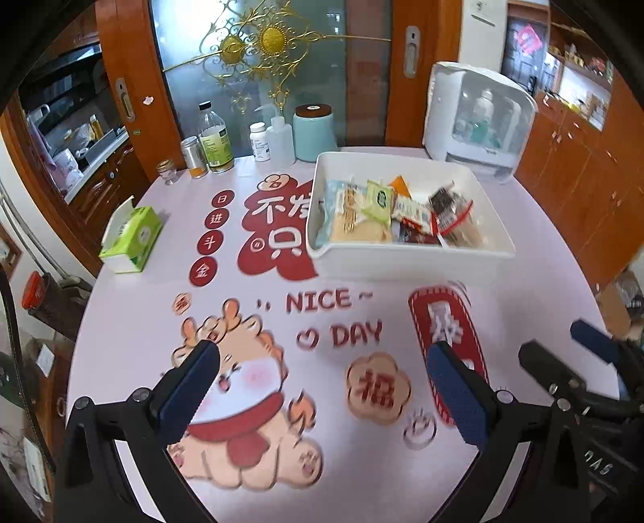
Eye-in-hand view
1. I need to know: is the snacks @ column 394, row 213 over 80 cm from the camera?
No.
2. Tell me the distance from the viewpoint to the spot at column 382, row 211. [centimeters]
34.3 cm.
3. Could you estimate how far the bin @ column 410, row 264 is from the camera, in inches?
12.5 in.
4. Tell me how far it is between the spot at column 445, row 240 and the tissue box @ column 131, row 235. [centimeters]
55.1 cm.
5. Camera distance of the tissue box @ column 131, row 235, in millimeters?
361 mm.
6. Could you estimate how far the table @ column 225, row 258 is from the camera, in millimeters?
402 mm.
